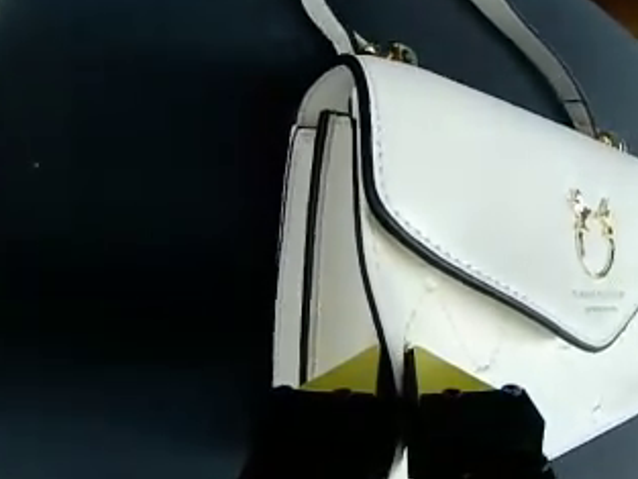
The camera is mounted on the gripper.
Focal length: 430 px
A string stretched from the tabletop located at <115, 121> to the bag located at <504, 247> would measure 129 mm.
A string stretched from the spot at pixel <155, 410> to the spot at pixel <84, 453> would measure 34 mm.
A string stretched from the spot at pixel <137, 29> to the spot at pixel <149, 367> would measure 115 mm.
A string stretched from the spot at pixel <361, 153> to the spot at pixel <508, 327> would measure 71 mm.
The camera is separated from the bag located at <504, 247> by 111 mm.
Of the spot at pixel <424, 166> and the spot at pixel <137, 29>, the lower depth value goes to the spot at pixel <424, 166>.
